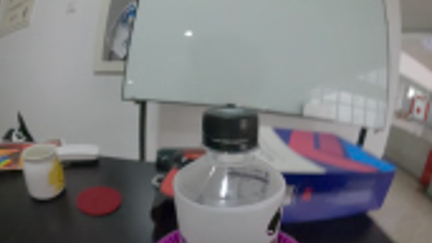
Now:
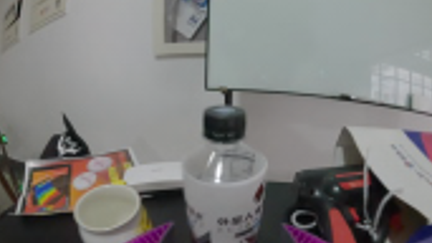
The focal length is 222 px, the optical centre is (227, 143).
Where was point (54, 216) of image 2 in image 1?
[9, 172]
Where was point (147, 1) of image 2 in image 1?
[93, 22]
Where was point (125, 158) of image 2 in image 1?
[57, 144]
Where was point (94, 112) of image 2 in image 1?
[40, 119]
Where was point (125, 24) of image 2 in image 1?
[73, 41]
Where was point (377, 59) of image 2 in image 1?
[267, 74]
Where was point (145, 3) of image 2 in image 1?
[91, 24]
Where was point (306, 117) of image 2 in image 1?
hidden
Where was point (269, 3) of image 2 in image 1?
[176, 32]
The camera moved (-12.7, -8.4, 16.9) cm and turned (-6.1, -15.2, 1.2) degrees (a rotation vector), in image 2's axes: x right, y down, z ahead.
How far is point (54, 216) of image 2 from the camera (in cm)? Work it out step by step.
Match in image 1: (9, 172)
Lens distortion: too large to triangulate
Estimated depth ~ 27.6 cm
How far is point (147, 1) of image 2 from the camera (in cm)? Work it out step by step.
Match in image 1: (93, 22)
Lens distortion: too large to triangulate
Estimated depth ~ 92.4 cm
